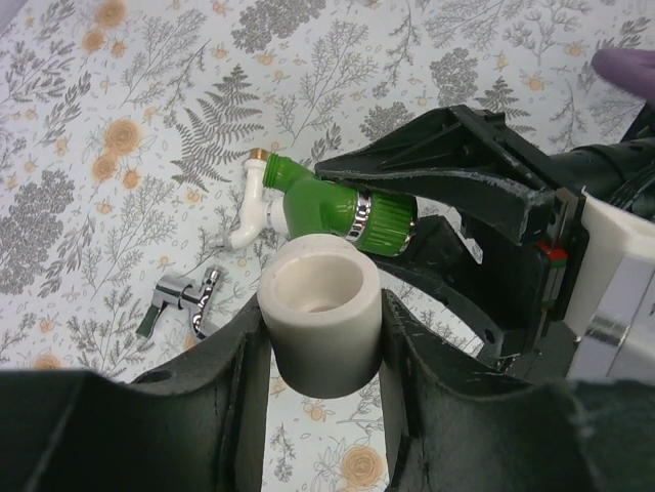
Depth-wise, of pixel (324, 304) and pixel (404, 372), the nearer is pixel (404, 372).
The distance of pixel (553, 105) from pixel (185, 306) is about 442 millimeters.
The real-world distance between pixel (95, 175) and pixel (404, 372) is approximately 490 millimeters.
